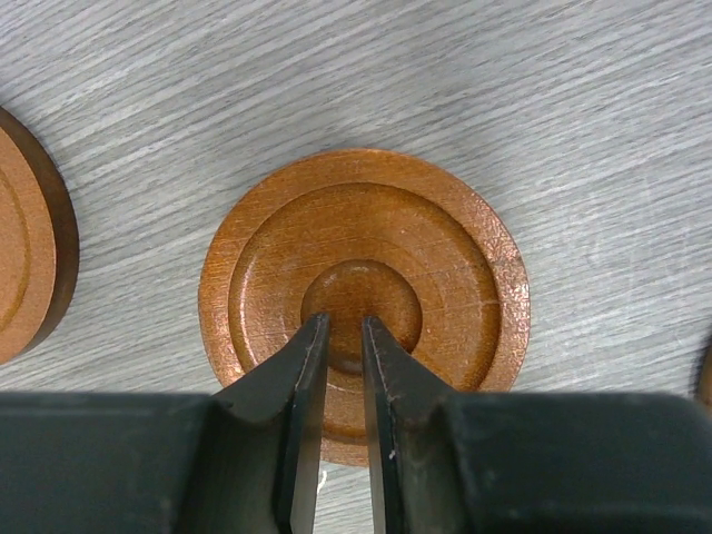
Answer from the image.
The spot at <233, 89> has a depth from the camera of 5.6 in.
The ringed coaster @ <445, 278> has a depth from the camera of 5.5 in.
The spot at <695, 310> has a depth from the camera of 5.5 in.
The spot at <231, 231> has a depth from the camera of 5.5 in.
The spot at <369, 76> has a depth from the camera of 5.4 in.
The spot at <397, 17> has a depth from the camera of 5.2 in.
